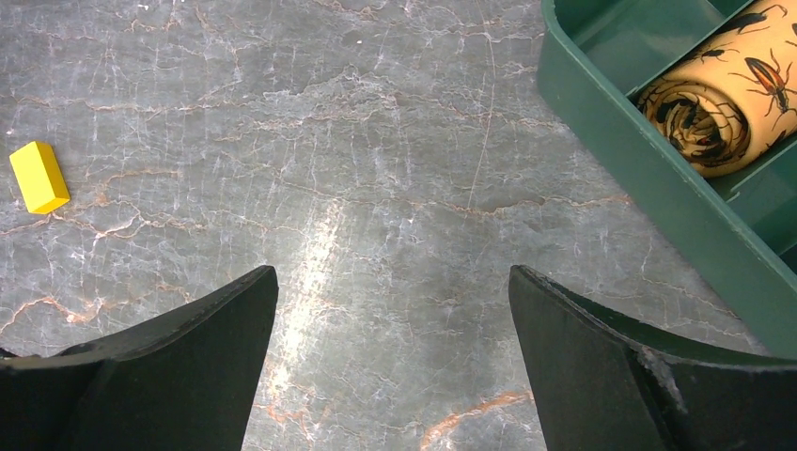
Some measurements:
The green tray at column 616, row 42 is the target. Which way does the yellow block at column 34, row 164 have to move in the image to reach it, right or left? right
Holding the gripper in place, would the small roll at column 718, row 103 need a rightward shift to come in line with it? no
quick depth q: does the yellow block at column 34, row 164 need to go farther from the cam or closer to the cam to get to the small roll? closer
